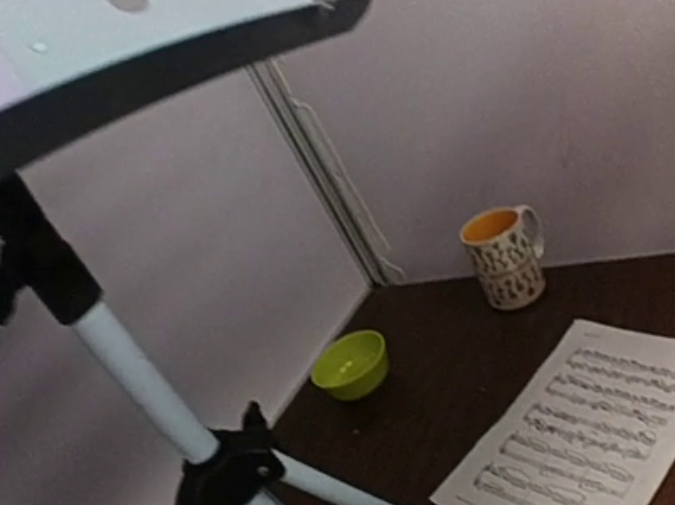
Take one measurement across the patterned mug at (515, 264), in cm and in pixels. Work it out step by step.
True size: about 14.0 cm
Edge pixels: (491, 210), (532, 302)
Size in the image = sqrt((532 - 491)^2 + (302 - 210)^2) = 101 px
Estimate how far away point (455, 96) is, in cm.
78.2
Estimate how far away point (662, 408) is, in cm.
52.9
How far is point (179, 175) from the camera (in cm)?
75.6
